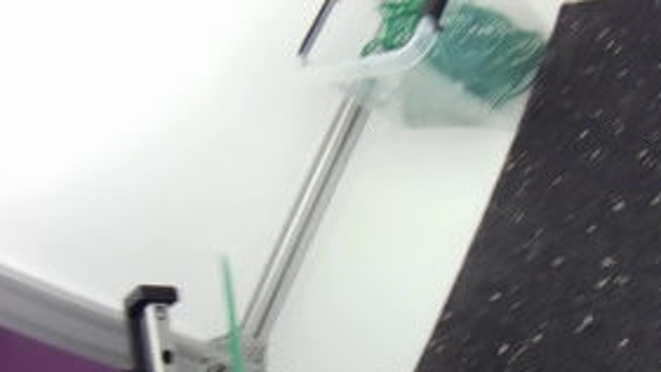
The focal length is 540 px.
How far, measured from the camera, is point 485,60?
0.533 meters

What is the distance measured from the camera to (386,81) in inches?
23.10

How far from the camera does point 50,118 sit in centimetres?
68.3

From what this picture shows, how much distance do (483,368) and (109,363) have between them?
0.541 metres

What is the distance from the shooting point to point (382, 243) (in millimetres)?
678

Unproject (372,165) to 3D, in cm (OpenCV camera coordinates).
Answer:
(6.2, -3.0, 78.3)

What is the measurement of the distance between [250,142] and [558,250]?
0.523 metres

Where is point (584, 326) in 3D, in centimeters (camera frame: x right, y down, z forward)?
(20.1, 10.6, 37.7)

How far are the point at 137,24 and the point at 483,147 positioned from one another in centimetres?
51.4

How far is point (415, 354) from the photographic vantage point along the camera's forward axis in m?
0.537

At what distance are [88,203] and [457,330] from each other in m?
0.537

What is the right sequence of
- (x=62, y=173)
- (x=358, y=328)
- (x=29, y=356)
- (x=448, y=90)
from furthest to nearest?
(x=29, y=356)
(x=62, y=173)
(x=358, y=328)
(x=448, y=90)

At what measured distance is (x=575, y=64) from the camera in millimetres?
511

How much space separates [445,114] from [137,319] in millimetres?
475

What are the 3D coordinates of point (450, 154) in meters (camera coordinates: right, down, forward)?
(0.146, -0.040, 0.643)

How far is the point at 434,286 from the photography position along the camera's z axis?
1.847 ft

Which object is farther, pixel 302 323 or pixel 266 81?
pixel 266 81

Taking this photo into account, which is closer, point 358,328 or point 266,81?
point 358,328

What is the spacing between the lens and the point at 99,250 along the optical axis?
731 mm

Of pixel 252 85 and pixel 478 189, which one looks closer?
pixel 478 189

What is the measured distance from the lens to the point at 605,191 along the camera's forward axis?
16.44 inches

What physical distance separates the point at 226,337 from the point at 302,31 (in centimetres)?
50.6

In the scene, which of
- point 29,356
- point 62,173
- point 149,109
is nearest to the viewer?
point 62,173
